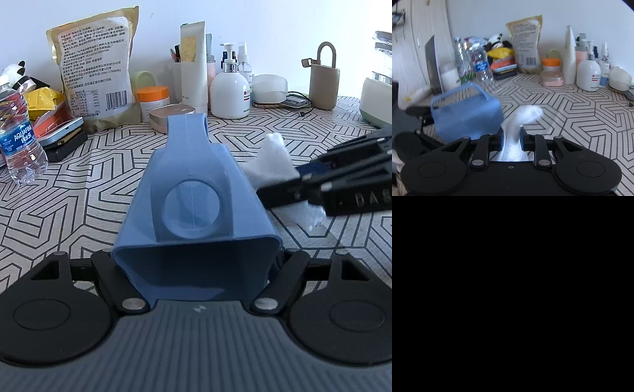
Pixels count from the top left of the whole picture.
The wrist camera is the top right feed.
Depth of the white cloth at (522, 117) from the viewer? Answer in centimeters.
The white cloth at (522, 117) is at a depth of 13.2 cm.
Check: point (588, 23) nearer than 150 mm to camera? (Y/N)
N
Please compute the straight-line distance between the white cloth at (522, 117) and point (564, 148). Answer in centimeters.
As the crow flies, the white cloth at (522, 117) to point (564, 148) is 7.1 cm.
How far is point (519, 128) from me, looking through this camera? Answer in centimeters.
The camera sees point (519, 128) at a depth of 12.8 cm.
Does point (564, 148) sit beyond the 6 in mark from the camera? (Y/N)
N
